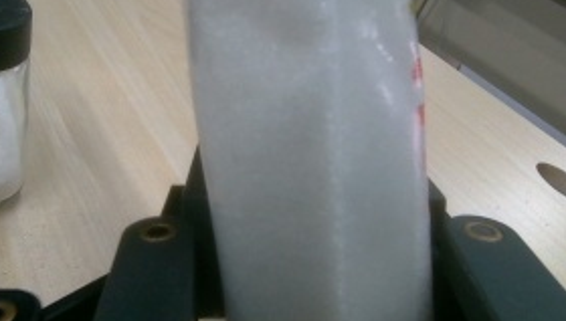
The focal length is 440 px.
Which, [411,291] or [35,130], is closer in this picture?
[411,291]

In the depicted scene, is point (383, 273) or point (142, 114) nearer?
point (383, 273)

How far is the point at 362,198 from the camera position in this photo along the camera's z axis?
6.5 centimetres

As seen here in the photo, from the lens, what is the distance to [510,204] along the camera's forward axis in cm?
33.0

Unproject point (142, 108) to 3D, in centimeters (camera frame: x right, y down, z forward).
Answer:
(-8.3, -3.1, 25.2)

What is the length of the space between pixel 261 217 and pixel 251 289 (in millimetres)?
12

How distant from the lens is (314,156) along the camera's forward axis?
0.063m

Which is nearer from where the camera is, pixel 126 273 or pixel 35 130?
pixel 126 273

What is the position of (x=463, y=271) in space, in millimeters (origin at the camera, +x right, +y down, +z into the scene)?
(26, 16, 68)

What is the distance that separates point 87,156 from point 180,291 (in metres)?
0.171

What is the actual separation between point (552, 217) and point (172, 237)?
1.134 ft

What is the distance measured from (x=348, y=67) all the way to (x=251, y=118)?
1.5cm

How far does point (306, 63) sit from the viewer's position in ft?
0.198

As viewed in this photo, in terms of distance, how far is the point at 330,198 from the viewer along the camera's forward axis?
2.52 inches

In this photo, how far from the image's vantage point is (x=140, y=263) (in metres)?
0.066

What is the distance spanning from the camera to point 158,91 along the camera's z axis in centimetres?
27.1

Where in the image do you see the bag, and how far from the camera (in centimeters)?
[310,120], 6.2 centimeters

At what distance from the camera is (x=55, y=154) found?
203mm
